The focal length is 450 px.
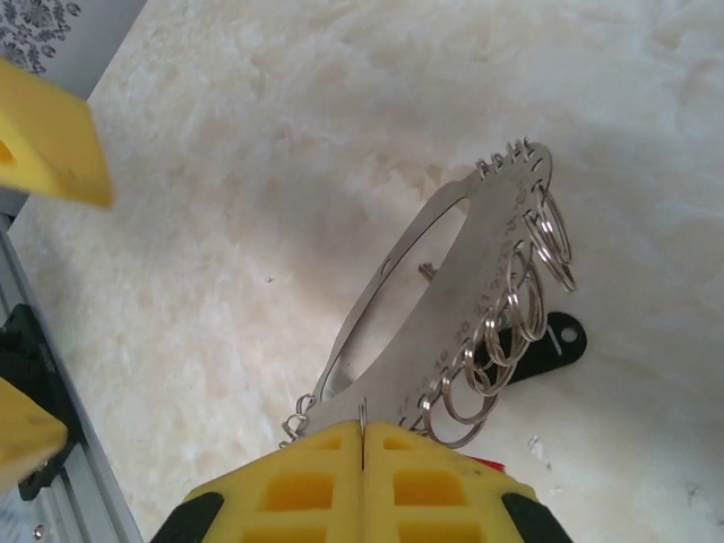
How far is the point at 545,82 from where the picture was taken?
21.9 centimetres

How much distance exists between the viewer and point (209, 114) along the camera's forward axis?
37.7cm

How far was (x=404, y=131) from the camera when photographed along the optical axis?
25.8 cm

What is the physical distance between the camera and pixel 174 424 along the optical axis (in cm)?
28.7

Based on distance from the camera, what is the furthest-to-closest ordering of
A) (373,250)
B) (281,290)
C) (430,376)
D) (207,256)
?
(207,256) → (281,290) → (373,250) → (430,376)

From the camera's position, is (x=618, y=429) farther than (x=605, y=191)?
No

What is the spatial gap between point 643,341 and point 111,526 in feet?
1.090

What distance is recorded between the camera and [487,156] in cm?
22.4

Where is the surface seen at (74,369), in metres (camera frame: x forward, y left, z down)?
(0.372, 0.243, 0.079)

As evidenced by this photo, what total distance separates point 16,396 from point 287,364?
149mm

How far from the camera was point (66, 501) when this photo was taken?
326 mm

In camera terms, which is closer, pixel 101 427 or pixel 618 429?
pixel 618 429

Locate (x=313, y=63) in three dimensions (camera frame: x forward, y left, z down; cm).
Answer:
(32.2, 3.5, -15.4)

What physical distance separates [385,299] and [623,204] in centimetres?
11.6

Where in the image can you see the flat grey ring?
(475, 283)

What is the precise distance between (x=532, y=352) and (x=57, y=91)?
0.177m

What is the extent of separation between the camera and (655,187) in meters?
0.179

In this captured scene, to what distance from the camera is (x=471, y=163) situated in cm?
22.8
